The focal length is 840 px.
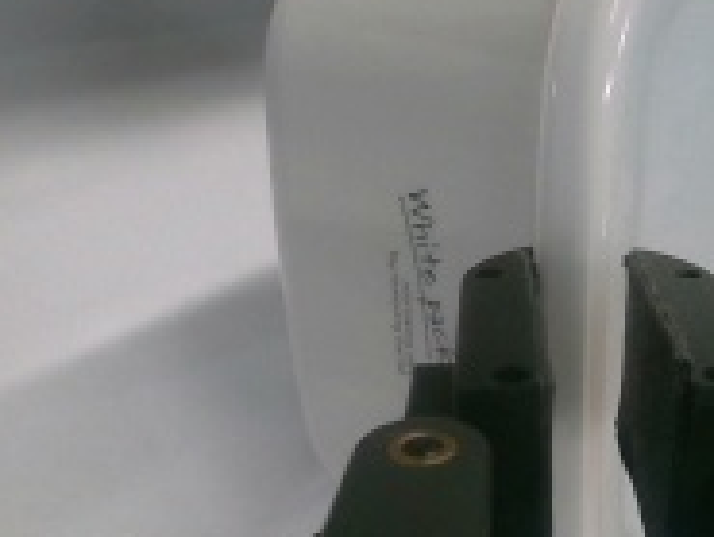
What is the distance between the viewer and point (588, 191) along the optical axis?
0.355ft

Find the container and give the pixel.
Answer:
(692,94)

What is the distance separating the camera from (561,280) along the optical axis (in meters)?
0.113

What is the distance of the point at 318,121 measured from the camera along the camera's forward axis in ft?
0.521

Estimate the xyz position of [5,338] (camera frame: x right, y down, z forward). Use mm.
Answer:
(-68, 14, 182)

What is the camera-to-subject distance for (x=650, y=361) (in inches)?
3.58

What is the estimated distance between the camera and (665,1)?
119 millimetres

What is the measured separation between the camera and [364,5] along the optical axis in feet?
0.486

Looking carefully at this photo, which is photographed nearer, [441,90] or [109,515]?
[441,90]

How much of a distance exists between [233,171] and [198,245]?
27 millimetres

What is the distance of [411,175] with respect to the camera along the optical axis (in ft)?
0.473

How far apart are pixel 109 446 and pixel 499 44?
0.376 ft

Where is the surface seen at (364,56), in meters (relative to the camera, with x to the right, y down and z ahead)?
(0.002, -0.036, 0.146)

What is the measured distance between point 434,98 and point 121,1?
134 mm

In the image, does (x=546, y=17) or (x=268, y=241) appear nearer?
(x=546, y=17)

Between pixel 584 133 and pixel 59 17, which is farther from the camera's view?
pixel 59 17

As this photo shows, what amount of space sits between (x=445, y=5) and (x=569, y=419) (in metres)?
0.067

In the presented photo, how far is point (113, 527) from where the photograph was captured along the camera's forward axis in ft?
0.569
